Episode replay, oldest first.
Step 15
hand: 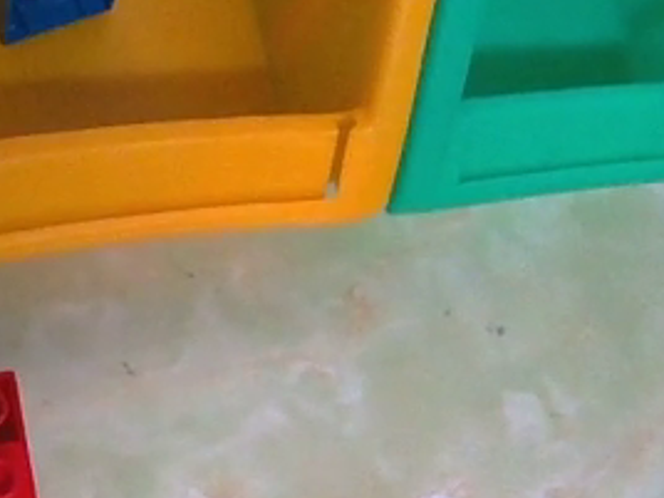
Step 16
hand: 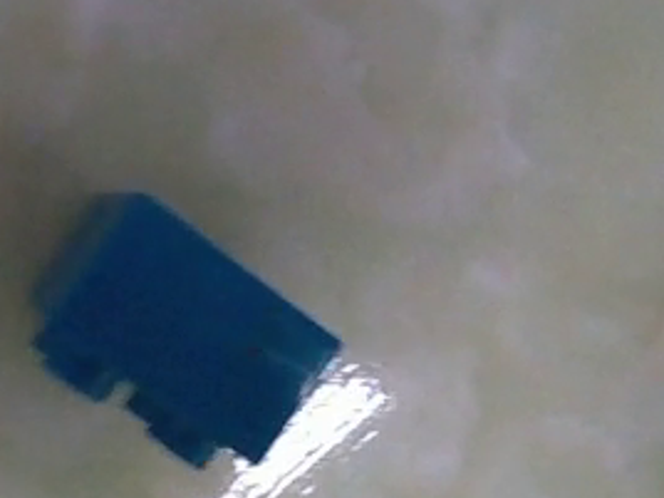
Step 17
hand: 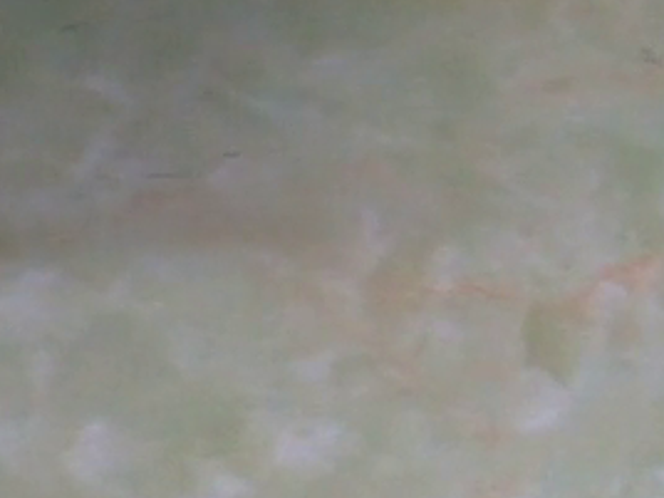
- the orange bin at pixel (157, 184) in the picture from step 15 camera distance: 8 inches
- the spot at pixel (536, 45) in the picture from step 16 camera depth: 7 inches
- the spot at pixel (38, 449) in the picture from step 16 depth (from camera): 5 inches
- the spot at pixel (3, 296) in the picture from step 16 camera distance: 5 inches
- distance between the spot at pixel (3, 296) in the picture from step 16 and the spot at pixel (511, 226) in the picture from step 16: 3 inches
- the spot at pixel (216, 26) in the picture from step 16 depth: 6 inches
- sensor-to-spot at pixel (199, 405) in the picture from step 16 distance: 5 inches
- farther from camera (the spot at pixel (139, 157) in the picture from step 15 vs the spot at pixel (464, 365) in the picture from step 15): The spot at pixel (464, 365) in the picture from step 15
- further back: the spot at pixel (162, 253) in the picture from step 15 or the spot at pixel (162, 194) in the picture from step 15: The spot at pixel (162, 253) in the picture from step 15
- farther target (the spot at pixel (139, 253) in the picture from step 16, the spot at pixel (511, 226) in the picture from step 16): The spot at pixel (511, 226) in the picture from step 16
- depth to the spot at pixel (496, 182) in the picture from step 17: 9 inches
